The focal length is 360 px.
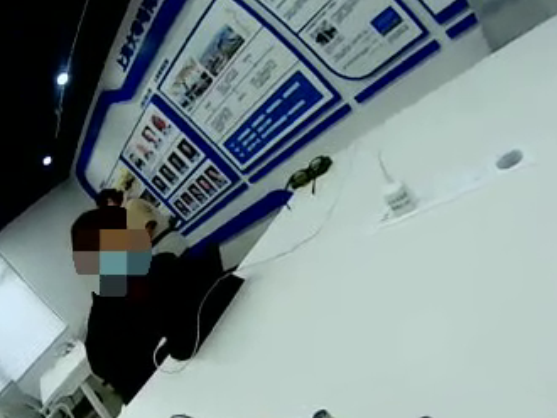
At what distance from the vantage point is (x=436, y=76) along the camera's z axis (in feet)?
6.210

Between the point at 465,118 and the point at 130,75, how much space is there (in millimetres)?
3011

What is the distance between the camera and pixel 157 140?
10.764 feet

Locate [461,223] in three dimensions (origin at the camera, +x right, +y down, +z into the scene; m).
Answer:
(0.212, 0.008, 0.369)

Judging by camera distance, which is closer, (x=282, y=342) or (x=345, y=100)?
(x=282, y=342)

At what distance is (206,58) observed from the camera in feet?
8.145

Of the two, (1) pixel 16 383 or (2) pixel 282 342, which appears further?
(1) pixel 16 383

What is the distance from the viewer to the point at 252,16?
6.996ft

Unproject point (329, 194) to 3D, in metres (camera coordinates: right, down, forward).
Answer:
(0.124, -0.036, 0.847)

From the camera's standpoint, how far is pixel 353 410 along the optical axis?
25.7 centimetres

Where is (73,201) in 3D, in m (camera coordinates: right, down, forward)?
(-2.893, -0.185, 4.474)

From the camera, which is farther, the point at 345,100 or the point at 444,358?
the point at 345,100

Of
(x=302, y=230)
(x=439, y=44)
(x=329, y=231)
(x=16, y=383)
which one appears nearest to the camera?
(x=329, y=231)

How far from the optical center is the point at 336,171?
0.986m

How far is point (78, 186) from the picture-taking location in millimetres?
4606

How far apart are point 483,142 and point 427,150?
5.83 inches

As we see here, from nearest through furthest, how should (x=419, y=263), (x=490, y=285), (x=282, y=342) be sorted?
(x=490, y=285), (x=419, y=263), (x=282, y=342)

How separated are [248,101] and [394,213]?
2.298 meters

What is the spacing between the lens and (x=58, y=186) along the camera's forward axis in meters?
4.426

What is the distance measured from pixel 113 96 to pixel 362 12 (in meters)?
2.470

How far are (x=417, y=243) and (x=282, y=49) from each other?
6.958 feet

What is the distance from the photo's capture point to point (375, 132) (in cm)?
102.3

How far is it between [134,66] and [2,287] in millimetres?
3230
